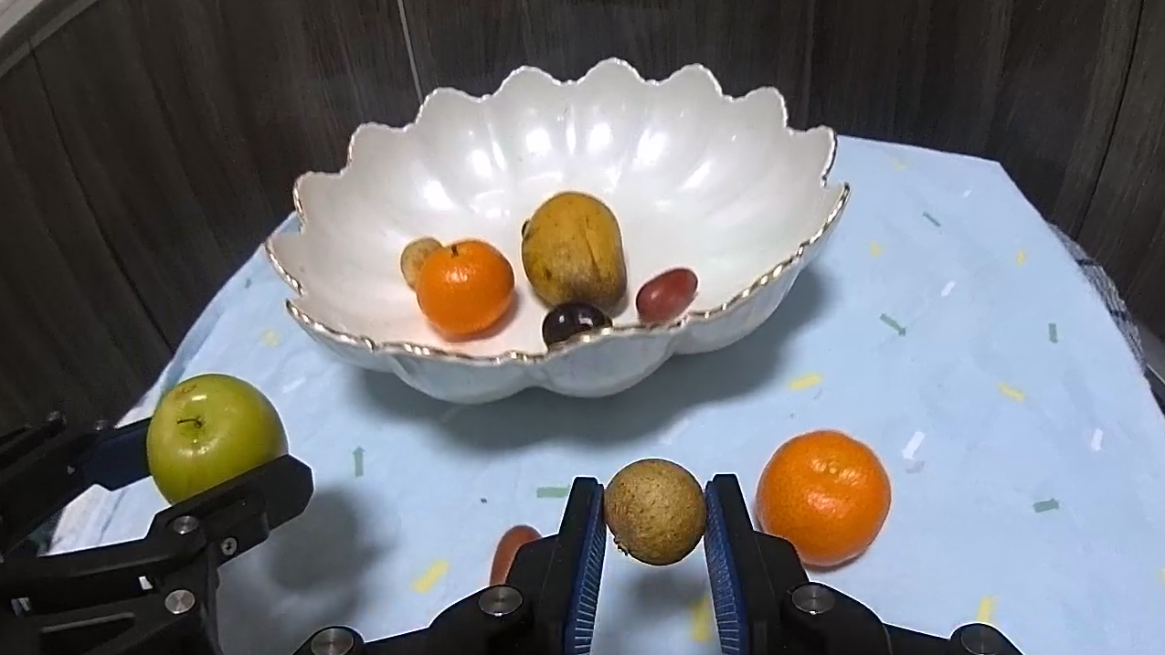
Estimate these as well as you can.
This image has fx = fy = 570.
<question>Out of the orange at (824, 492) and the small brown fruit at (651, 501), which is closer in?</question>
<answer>the small brown fruit</answer>
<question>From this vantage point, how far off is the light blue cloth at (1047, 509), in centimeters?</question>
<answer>~17.4 cm</answer>
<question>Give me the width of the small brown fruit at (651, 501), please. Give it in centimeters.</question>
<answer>~1.9 cm</answer>
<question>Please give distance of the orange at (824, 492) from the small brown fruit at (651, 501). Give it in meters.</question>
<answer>~0.078 m</answer>
